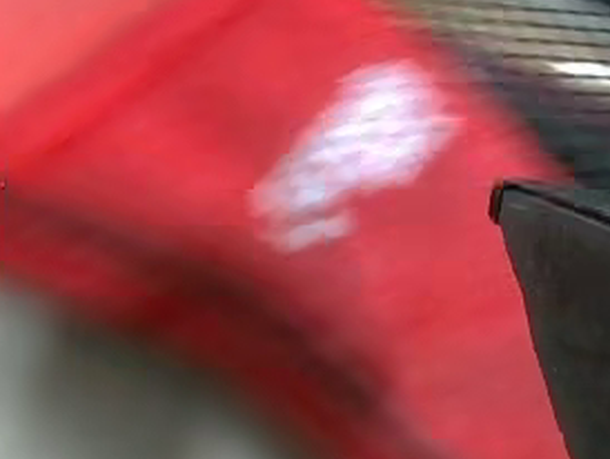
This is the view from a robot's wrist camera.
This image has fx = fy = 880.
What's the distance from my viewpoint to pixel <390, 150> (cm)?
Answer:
It's roughly 14.5 centimeters from the lens.
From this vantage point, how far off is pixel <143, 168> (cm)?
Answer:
Roughly 12.3 centimeters.
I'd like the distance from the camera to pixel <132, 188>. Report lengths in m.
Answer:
Close to 0.120 meters.
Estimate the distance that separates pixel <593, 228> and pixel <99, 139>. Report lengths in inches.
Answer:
Approximately 2.6 inches.
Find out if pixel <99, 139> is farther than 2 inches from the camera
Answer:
yes
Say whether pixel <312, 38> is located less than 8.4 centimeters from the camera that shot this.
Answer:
no
